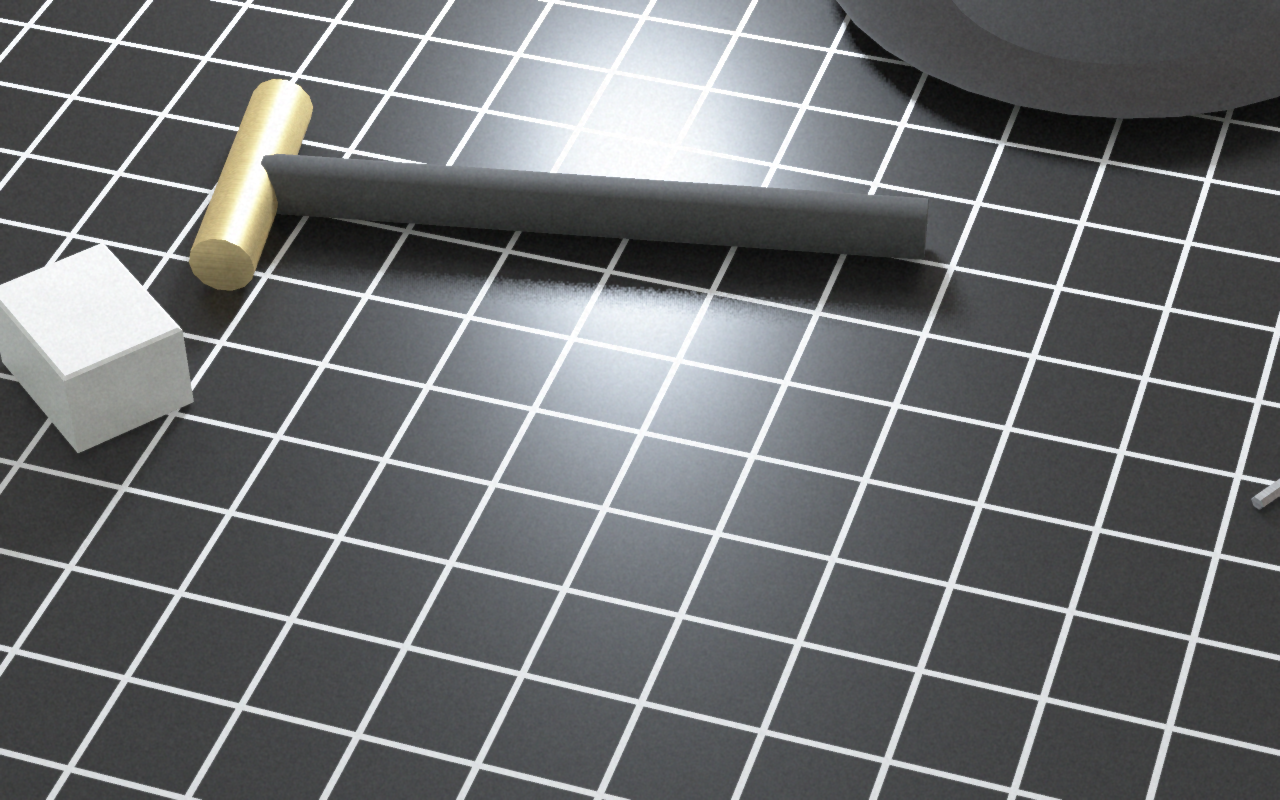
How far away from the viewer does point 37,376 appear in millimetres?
1144

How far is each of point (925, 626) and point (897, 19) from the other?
0.36 meters

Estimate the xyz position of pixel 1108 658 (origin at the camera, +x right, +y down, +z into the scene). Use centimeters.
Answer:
(16.5, 9.1, 105.2)

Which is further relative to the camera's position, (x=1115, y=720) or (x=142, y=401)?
(x=142, y=401)

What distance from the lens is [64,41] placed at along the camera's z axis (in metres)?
1.35

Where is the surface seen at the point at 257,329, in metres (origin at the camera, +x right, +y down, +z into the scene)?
(-0.153, -0.028, 1.194)

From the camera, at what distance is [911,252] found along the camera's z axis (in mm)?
1208

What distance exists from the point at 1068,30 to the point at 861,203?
0.599ft

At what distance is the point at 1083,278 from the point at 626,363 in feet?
0.63

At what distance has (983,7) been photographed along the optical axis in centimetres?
134.7

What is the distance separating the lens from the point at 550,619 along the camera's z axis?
3.514ft

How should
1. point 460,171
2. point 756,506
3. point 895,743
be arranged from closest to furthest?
point 895,743
point 756,506
point 460,171

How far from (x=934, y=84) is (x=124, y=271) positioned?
0.37 m

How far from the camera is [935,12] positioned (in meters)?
1.34

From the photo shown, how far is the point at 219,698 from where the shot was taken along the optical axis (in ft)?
3.43

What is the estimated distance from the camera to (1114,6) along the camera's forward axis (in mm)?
1346

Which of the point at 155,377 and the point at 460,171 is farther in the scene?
the point at 460,171

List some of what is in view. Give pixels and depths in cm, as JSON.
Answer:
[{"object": "hammer", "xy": [515, 201], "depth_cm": 122.0}]
